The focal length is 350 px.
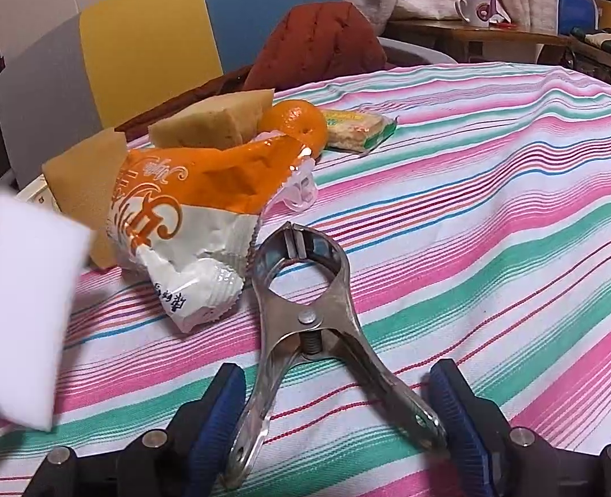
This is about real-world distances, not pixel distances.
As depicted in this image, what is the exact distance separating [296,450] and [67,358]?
13.5 cm

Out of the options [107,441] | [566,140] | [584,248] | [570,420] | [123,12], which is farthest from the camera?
[123,12]

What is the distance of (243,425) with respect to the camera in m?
0.099

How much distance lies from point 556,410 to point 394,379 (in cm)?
6.0

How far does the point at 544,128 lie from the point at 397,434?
0.281 m

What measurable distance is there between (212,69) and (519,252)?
90.7 centimetres

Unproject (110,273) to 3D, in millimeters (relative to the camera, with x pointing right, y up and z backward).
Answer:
(-126, -14, -201)

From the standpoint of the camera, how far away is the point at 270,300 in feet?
0.424

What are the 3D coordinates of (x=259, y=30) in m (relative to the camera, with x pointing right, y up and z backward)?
(-0.133, 0.584, -0.808)

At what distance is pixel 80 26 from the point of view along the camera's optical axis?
0.696 meters

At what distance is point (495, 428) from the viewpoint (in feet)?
0.231

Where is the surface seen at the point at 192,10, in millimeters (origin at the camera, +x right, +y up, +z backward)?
(-312, 635, -749)

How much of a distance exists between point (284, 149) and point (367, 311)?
74 millimetres

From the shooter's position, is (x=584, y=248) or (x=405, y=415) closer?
(x=405, y=415)

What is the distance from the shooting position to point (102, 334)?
0.525 feet

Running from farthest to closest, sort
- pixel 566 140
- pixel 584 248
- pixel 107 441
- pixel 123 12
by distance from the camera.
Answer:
1. pixel 123 12
2. pixel 566 140
3. pixel 584 248
4. pixel 107 441

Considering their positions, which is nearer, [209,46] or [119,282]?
[119,282]

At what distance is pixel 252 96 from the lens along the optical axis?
10.06 inches

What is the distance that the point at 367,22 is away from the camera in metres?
0.481

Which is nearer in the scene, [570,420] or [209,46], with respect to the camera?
[570,420]

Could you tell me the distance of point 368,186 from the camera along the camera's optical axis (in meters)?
0.219

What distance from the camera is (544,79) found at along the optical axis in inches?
14.64

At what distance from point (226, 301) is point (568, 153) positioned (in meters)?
0.274
